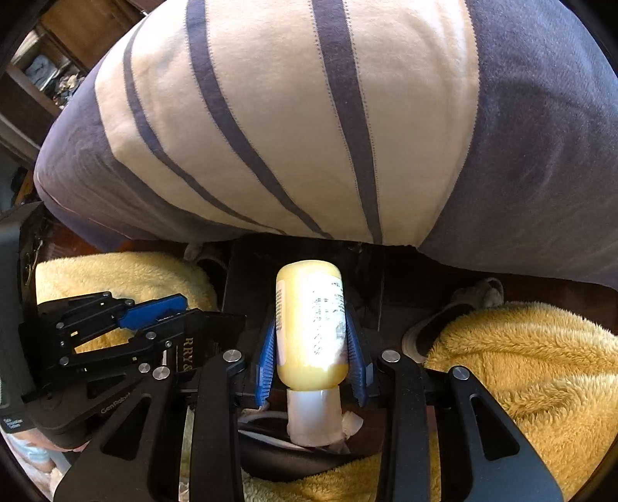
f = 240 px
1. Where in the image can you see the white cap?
(315, 417)
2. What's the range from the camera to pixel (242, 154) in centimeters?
Approx. 10.7 centimetres
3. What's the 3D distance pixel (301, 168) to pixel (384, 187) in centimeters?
Approx. 4.4 centimetres
